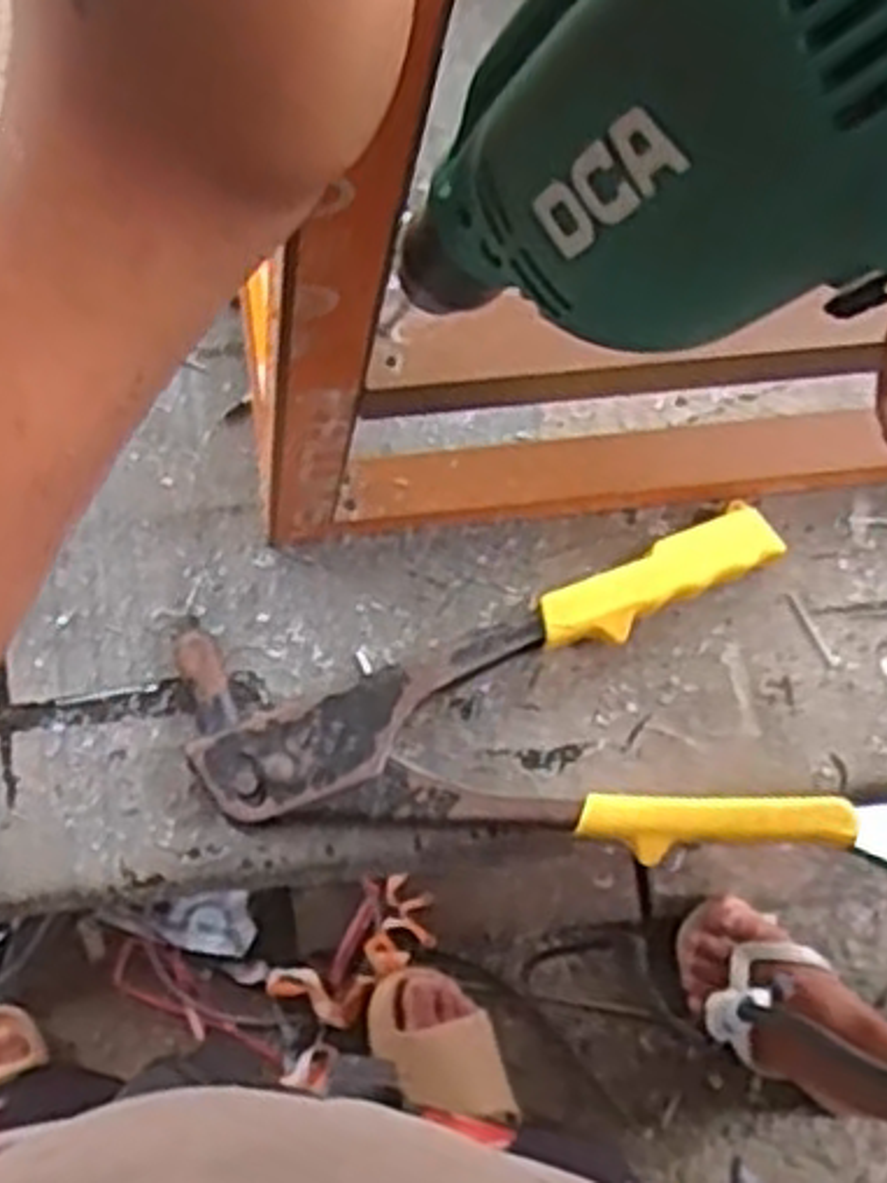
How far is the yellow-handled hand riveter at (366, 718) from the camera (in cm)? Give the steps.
Edge pixels: (184, 685), (785, 546)
Actual span: about 23.6 cm
Apparent span = sqrt((785 - 184)^2 + (685 - 546)^2) = 617 px
Focal length: about 1360 px
Distance from the camera = focal length * actual span / apparent span = 1360 * 23.6 / 617 = 52.0 cm
